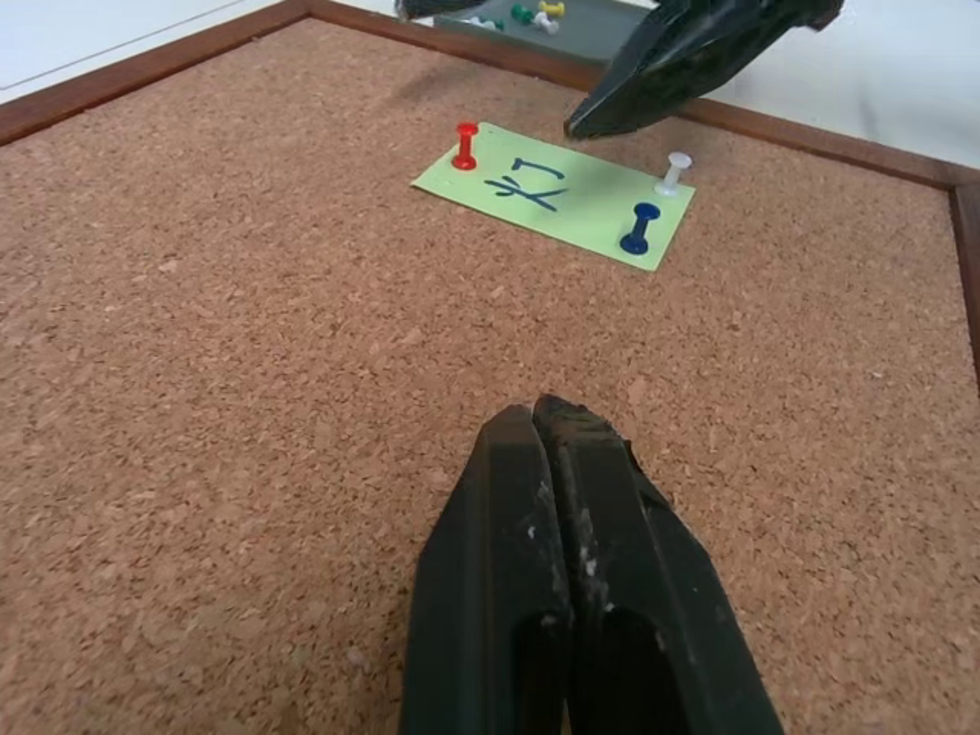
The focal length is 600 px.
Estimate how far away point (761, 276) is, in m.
0.156
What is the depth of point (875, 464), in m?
0.117
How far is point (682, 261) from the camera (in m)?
0.157
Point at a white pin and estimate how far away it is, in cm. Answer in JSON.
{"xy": [674, 170], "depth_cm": 17.3}
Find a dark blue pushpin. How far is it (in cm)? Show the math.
Pixel: (636, 236)
Opposite edges: (630, 254), (651, 205)
Size in the image = √((651 - 630)² + (254 - 205)²) = 53 px
True size ≈ 1.4 cm
Depth = focal length × true size / size in the image = 600 × 1.4 / 53 = 15.8 cm
